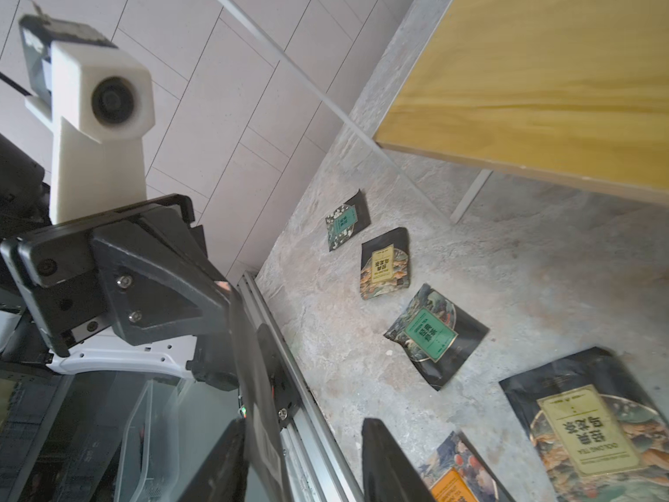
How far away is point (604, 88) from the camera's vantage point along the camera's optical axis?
156 mm

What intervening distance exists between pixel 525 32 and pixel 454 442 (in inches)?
11.98

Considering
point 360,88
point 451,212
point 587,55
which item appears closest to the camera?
point 587,55

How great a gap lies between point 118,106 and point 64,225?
0.217 ft

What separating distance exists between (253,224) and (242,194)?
0.078m

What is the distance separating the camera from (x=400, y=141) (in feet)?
0.815

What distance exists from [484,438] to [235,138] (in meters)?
0.654

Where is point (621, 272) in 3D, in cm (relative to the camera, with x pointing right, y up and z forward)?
(22.4, -1.6, 25.7)

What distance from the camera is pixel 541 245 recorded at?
30.4 centimetres

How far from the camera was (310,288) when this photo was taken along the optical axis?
0.544 m

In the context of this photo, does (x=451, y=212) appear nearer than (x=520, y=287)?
No

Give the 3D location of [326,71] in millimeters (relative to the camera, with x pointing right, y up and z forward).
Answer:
(-22, 378, 681)

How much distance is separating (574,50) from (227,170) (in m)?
0.627

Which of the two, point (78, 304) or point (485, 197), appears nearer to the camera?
point (78, 304)

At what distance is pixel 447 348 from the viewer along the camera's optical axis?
325mm

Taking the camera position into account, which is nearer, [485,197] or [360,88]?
[485,197]

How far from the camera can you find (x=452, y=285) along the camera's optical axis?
0.352 metres

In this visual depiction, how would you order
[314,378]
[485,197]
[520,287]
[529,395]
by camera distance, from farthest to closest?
1. [314,378]
2. [485,197]
3. [520,287]
4. [529,395]

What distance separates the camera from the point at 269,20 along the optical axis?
0.600m

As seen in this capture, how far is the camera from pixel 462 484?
0.880ft

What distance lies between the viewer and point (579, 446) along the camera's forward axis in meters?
0.230

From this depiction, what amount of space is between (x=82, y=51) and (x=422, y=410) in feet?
1.227

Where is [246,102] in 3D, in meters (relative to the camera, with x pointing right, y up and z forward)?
(-0.196, 0.301, 0.635)
